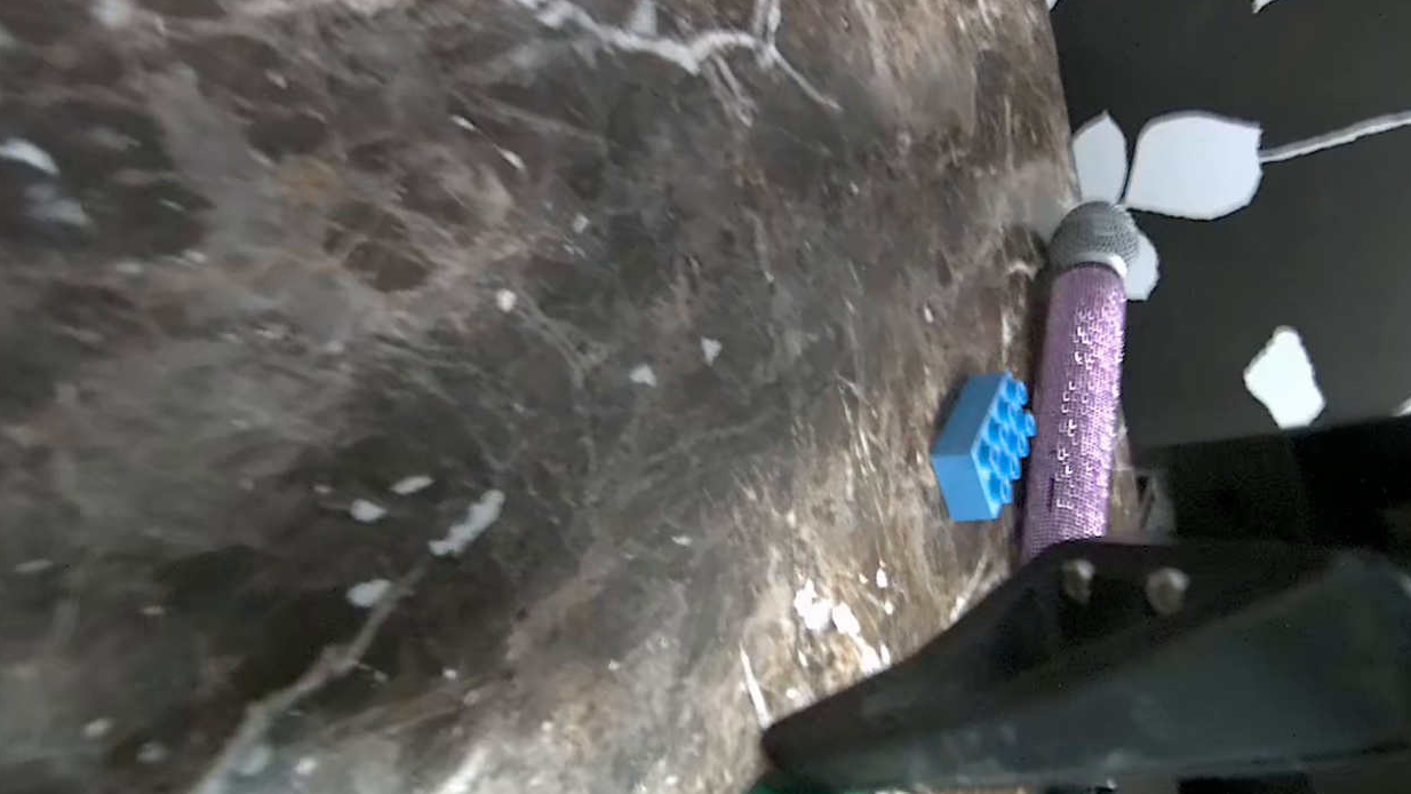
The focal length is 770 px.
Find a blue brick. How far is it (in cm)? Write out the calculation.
Location: (983, 443)
Opposite edges: (959, 520), (1004, 373)
Size in pixels = sqrt((1004 - 959)**2 + (520 - 373)**2) = 154 px
True size ~ 6.8 cm
Depth = focal length * true size / size in pixels = 770 * 6.8 / 154 = 34.0 cm
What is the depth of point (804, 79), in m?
0.268
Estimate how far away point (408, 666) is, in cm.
13.9
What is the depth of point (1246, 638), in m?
0.092
